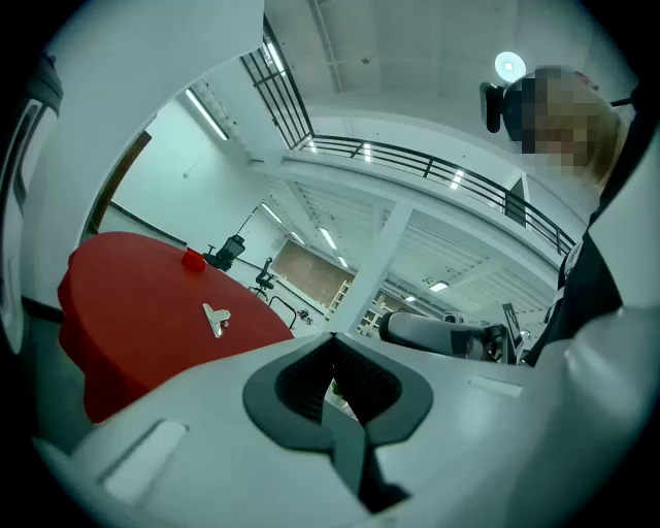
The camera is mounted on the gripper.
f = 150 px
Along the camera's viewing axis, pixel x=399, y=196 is 1.77 meters out.
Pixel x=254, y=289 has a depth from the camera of 4.50 meters.
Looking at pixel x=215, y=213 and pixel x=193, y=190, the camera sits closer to pixel x=193, y=190.
